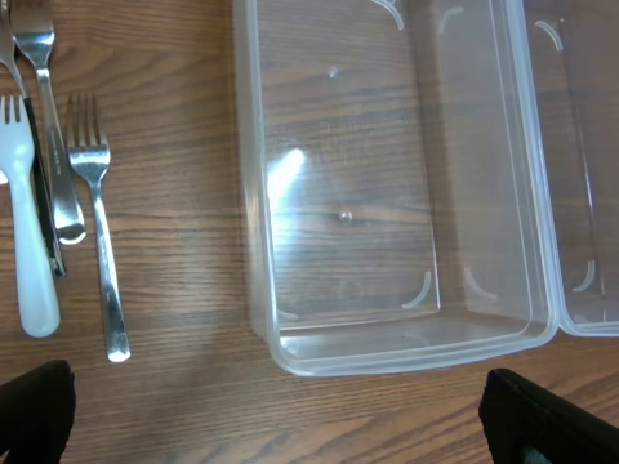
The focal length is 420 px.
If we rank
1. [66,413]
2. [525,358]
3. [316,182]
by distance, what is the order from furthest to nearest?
[525,358] → [316,182] → [66,413]

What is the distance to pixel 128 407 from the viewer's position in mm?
263

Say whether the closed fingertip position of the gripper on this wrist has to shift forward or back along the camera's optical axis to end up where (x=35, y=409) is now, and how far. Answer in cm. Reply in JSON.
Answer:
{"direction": "back", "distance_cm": 1.8}

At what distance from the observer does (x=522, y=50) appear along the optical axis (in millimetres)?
288

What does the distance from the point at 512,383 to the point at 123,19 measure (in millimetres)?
331

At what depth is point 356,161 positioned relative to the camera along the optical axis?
34.6 cm

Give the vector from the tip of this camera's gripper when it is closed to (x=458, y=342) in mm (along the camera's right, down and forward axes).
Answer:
(96, 32, 162)

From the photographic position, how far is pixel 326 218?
1.084ft

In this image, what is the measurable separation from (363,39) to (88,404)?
351 mm

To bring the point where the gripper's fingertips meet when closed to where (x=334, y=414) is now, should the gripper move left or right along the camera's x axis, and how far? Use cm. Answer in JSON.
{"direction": "right", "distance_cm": 2.6}

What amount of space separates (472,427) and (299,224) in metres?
0.219

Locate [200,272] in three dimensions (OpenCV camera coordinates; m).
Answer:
(-0.077, 0.029, 0.291)

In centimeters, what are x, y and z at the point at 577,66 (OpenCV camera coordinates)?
(27.6, -17.1, 45.1)

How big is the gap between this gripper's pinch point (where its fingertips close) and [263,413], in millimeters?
221

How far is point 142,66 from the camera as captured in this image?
296 millimetres

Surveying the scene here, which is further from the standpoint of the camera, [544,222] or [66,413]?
[544,222]

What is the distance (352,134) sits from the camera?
0.349m

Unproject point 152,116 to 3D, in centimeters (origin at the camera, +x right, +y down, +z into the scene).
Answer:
(-11.3, -8.3, 29.4)

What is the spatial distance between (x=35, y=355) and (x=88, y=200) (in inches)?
4.08

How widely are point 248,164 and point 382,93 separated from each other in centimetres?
13.8

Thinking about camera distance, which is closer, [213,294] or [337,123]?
[213,294]

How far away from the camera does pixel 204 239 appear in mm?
295

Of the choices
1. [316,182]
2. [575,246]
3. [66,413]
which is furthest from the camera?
[575,246]

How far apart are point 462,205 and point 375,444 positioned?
0.679 ft

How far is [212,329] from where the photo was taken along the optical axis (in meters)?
0.288

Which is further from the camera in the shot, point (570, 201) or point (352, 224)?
point (570, 201)

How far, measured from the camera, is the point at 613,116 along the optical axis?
0.459 meters
